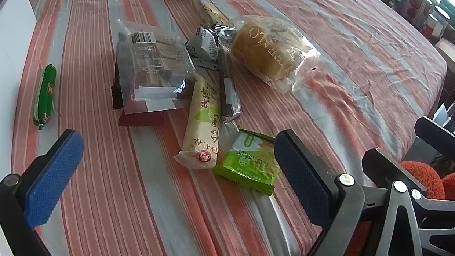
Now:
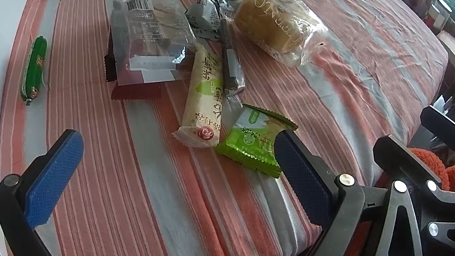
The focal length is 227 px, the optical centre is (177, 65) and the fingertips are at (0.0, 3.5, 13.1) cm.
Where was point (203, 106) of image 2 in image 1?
[202, 132]
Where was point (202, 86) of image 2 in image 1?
[201, 114]
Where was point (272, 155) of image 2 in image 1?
[265, 175]
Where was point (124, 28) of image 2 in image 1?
[129, 61]
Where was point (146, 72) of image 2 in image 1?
[149, 102]
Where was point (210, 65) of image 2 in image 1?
[208, 94]
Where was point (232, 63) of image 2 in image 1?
[228, 91]
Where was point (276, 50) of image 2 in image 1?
[270, 78]
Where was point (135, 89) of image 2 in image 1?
[140, 117]
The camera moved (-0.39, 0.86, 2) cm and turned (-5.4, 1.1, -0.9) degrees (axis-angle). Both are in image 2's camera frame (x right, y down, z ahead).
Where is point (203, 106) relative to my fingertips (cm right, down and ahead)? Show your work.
Same point in image 1: (202, 132)
Lens distortion: small
Without the rotation = (202, 132) rotated by (5.4, -1.1, 0.9) degrees = (196, 110)
Shift in x = 196 − 203 = -7 px, too small to triangulate
Depth by eye ≈ 17.6 cm
Right of the camera = (x − centre x) × depth ÷ focal length = (203 − 177) × 17.6 ÷ 227 = 2.0 cm
Down from the camera = (y − centre y) × depth ÷ focal length = (106 − 65) × 17.6 ÷ 227 = 3.2 cm
From the fingertips = (right, down, depth) − fingertips = (2.0, 3.2, 17.6) − (0.0, 3.5, 13.1) = (2.0, -0.3, 4.5) cm
Would closing now pinch that exact spot? no
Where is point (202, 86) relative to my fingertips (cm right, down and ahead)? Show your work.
Same point in image 1: (201, 114)
Lens distortion: small
Without the rotation = (201, 114) rotated by (5.4, -1.1, 0.9) degrees = (196, 92)
Shift in x = 196 − 202 = -6 px, too small to triangulate
Depth by eye ≈ 18.6 cm
Right of the camera = (x − centre x) × depth ÷ focal length = (202 − 177) × 18.6 ÷ 227 = 2.0 cm
Down from the camera = (y − centre y) × depth ÷ focal length = (86 − 65) × 18.6 ÷ 227 = 1.7 cm
From the fingertips = (right, down, depth) − fingertips = (2.0, 1.7, 18.6) − (0.0, 3.5, 13.1) = (2.0, -1.8, 5.5) cm
Would closing now pinch that exact spot? no
